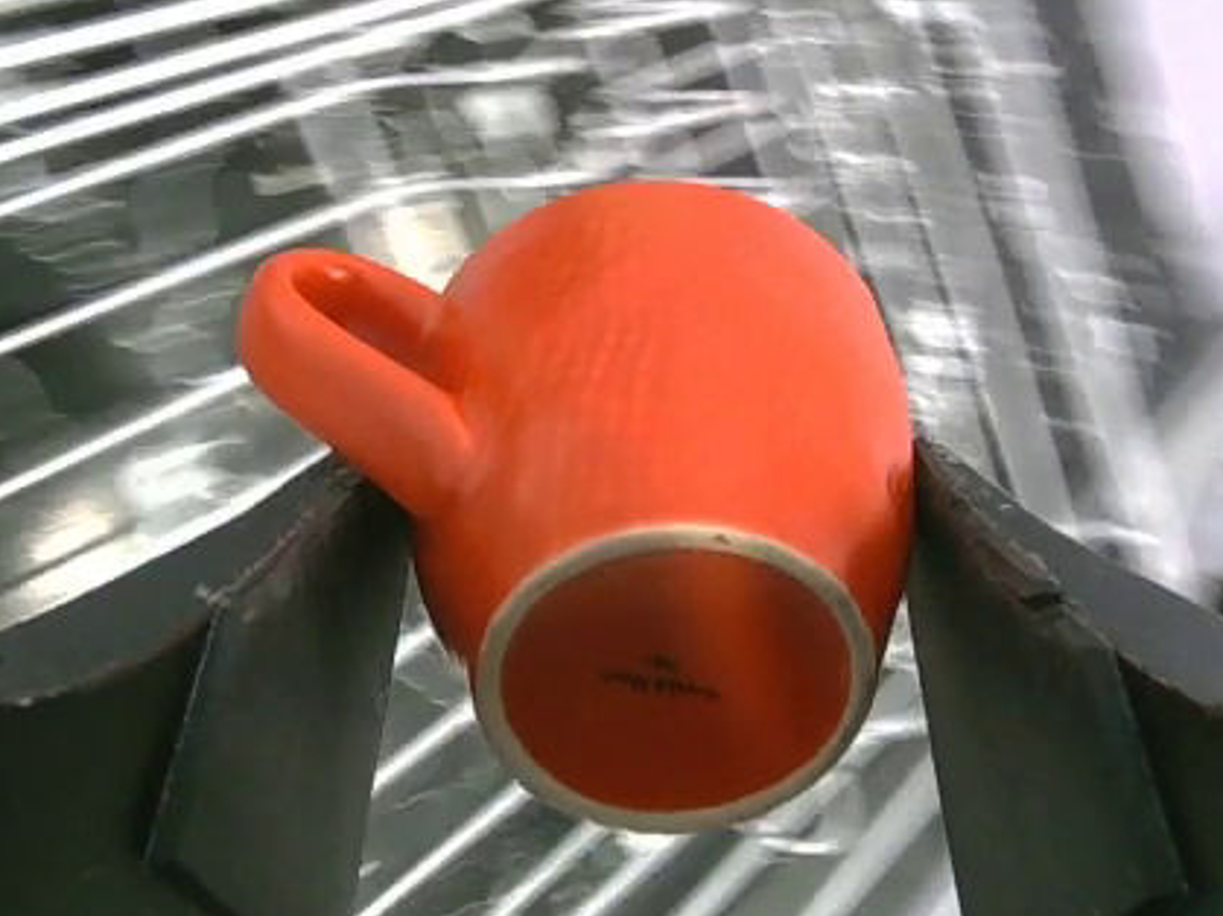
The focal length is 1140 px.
### Judging by the image, how wide do you think the orange-lined mug is?
A) 3.9 inches
B) 1.4 inches
C) 2.3 inches
D) 6.4 inches
C)

### I want to know how far the orange-lined mug is from the camera.
A) 16.9 inches
B) 8.4 inches
C) 4.2 inches
C)

